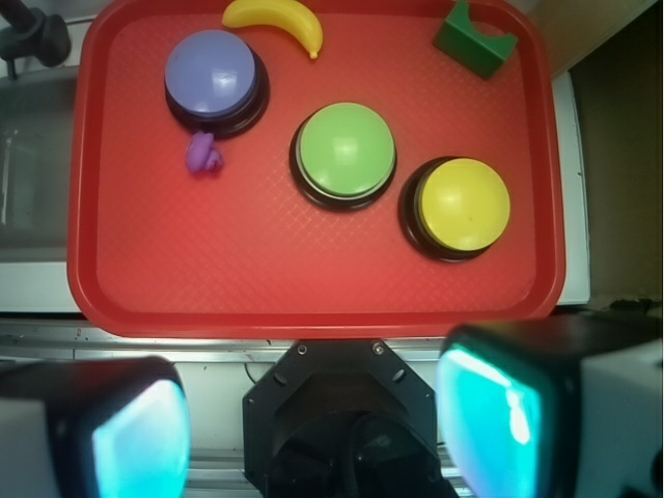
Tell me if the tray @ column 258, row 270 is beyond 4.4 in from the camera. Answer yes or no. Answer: Yes.
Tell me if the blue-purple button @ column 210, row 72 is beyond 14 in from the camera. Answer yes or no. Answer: No.
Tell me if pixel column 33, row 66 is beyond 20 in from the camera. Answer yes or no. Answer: No.
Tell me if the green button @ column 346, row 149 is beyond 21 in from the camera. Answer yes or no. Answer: No.
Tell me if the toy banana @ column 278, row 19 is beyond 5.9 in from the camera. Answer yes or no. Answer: Yes.
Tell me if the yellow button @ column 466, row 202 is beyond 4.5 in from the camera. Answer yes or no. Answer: Yes.
